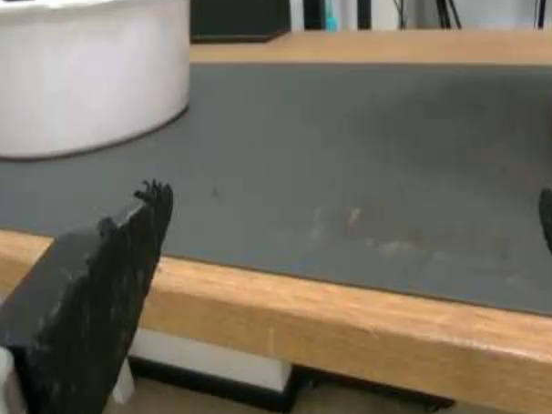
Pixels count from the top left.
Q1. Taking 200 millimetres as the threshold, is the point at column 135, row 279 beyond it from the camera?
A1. no

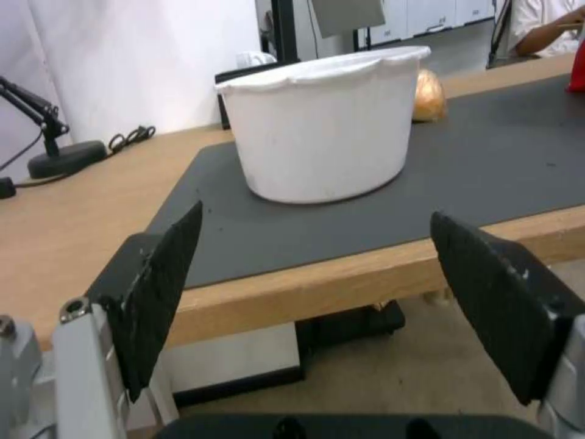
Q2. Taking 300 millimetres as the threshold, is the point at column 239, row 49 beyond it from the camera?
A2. yes

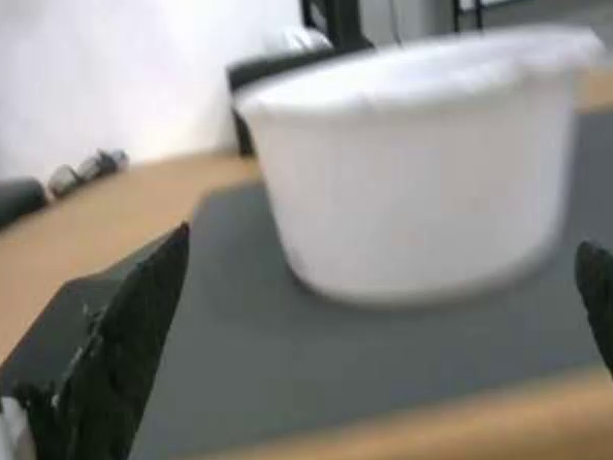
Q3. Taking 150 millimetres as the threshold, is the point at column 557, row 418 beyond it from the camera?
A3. yes

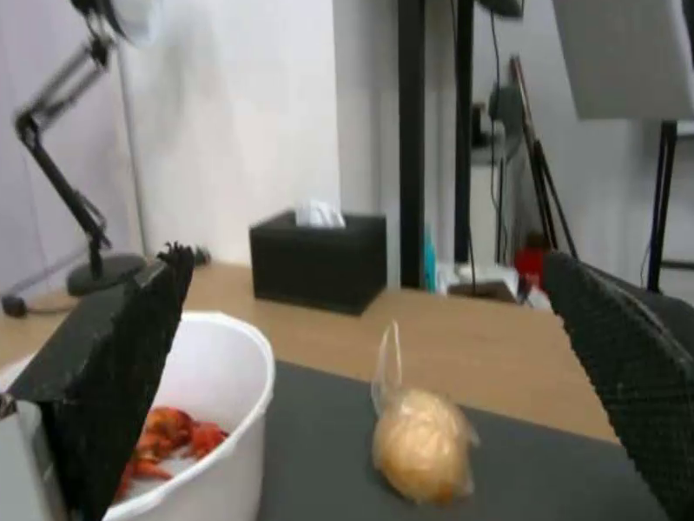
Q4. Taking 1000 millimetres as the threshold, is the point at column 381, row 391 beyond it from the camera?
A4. no

